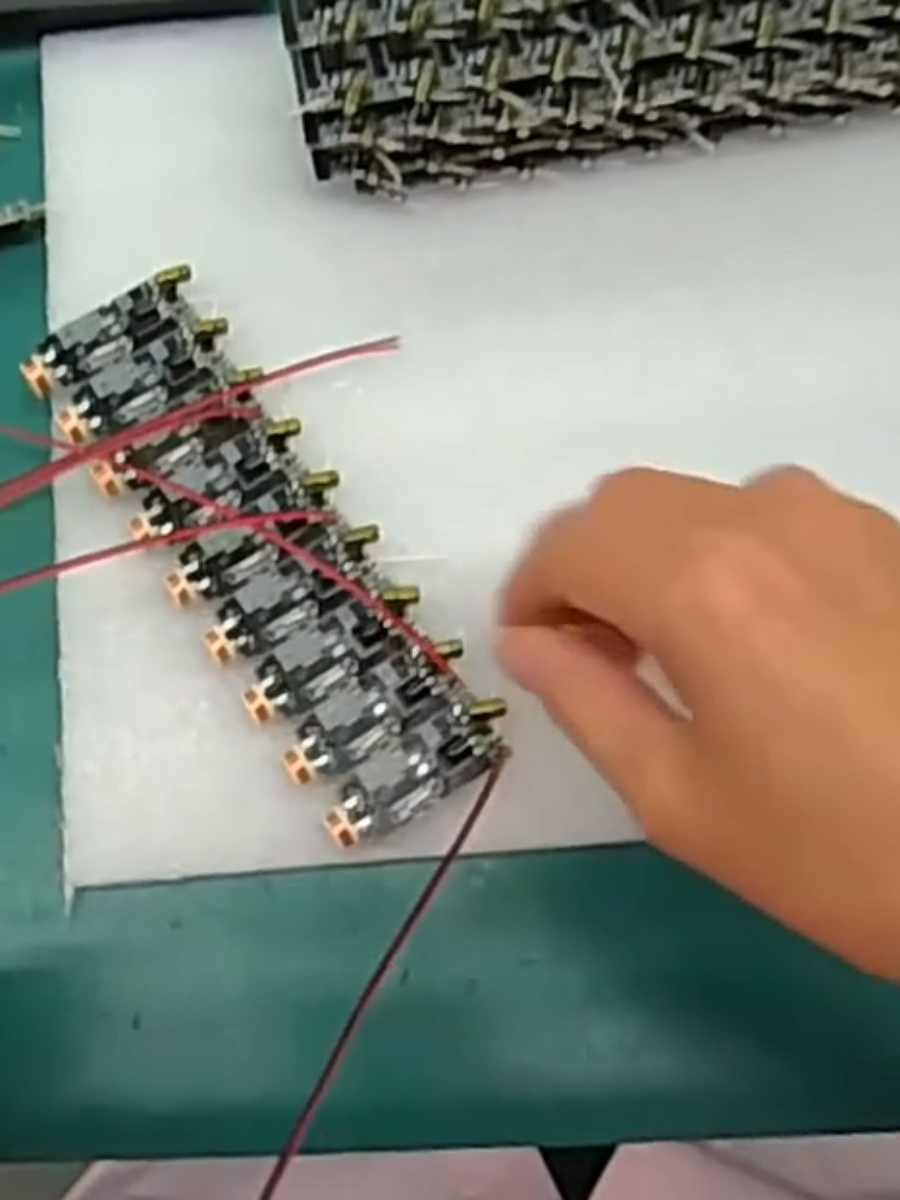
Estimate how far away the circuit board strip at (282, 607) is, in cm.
28.2
